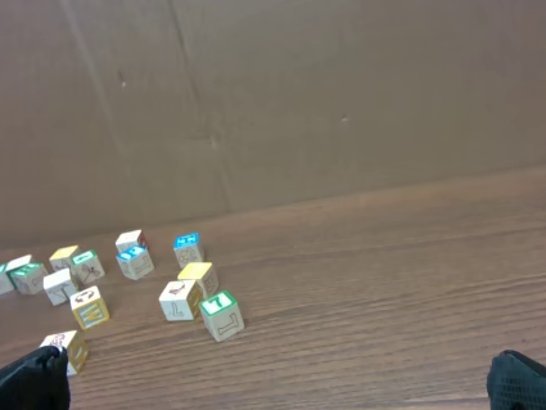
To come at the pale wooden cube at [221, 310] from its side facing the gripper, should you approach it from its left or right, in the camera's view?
right
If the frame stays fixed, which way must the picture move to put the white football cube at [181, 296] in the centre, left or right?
right
